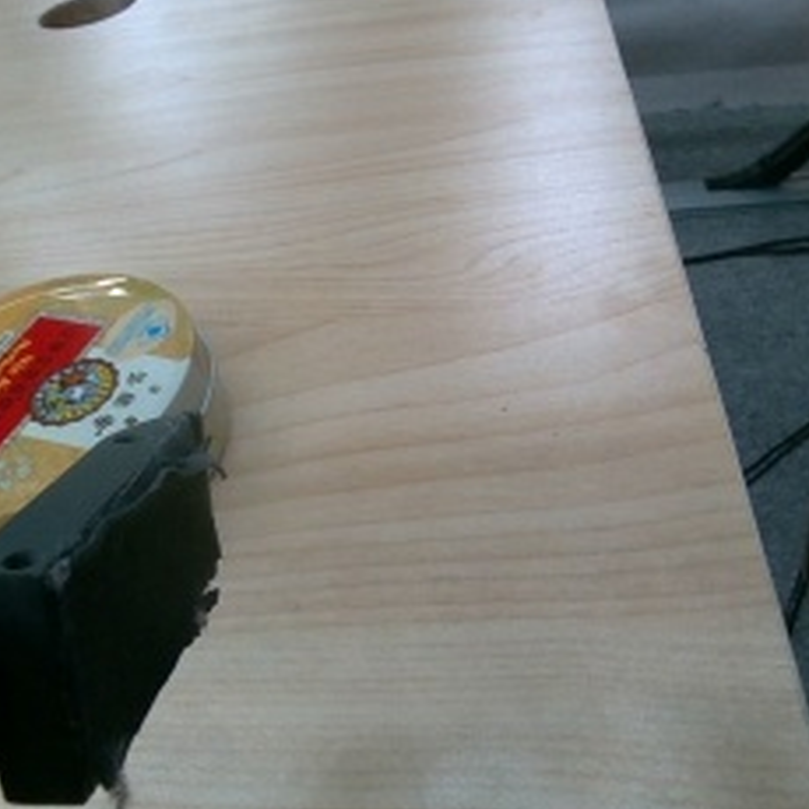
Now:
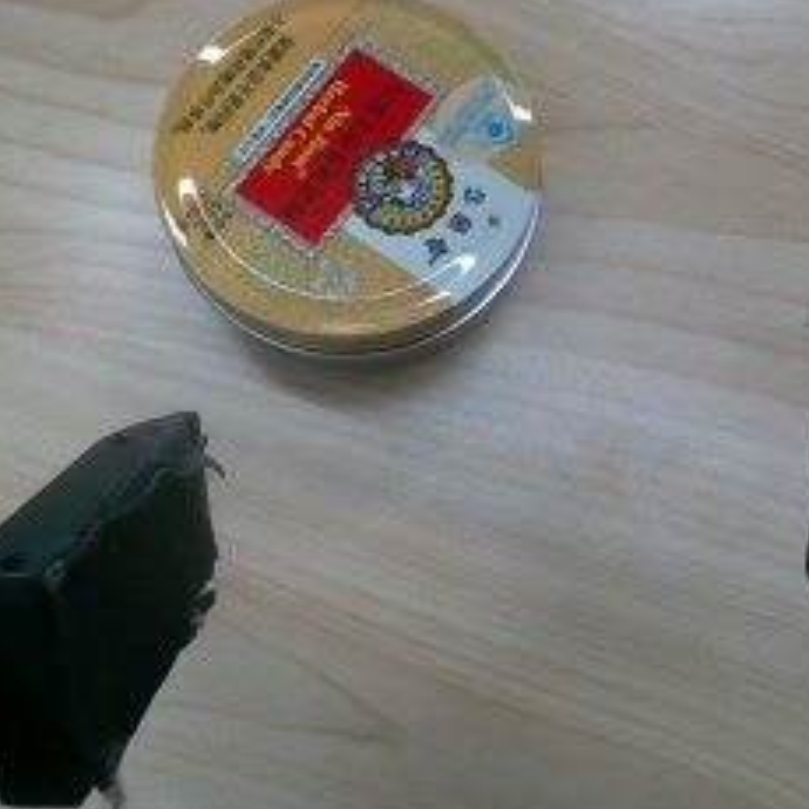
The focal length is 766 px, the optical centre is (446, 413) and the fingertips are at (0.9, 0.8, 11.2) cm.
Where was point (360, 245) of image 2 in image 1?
[34, 441]
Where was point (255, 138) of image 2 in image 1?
out of view
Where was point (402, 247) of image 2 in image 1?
[72, 431]
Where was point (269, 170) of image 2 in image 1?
out of view
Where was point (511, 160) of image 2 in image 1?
[168, 345]
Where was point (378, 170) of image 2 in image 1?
[53, 386]
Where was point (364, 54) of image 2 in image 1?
[46, 318]
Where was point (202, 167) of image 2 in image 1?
out of view
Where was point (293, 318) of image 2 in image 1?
out of view
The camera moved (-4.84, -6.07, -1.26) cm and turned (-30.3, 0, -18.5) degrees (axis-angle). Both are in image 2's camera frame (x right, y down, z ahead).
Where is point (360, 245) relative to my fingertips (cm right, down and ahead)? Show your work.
Same point in image 1: (34, 441)
Lens distortion: small
Without the rotation = (34, 441) rotated by (30.3, 0, 18.5) degrees = (45, -161)
Shift in y = -161 - 245 = -406 px
Pixels from centre = -161 - 413 = -574 px
Depth = (focal length * move down - pixels from centre * move ahead) / shift = (766 * (-6.07) - (-574) * (-1.26)) / (-406) = (-4649.62 - 723.24) / (-406) = -5372.86 / (-406) = 13.2 cm
Right of the camera = (x - centre x) * depth / focal length = (360 - 446) * 13.2 / 766 = -1.5 cm
Down from the camera = (y - centre y) * depth / focal length = (245 - 413) * 13.2 / 766 = -2.9 cm
Offset = (right, down, depth) - fingertips = (-1.5, -2.9, 13.2) - (0.9, 0.8, 11.2) = (-2.4, -3.7, 2.0) cm
Would the fingertips close on that exact spot? no
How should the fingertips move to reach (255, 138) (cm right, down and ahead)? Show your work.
Same point in image 1: out of view, so can't triangulate
Depth by eye: about 13.6 cm
Right of the camera = (x - centre x) * depth / focal length = (255 - 446) * 13.6 / 766 = -3.4 cm
Down from the camera = (y - centre y) * depth / focal length = (138 - 413) * 13.6 / 766 = -4.9 cm
Offset = (right, down, depth) - fingertips = (-3.4, -4.9, 13.6) - (0.9, 0.8, 11.2) = (-4.3, -5.7, 2.4) cm
Would the fingertips close on that exact spot? no
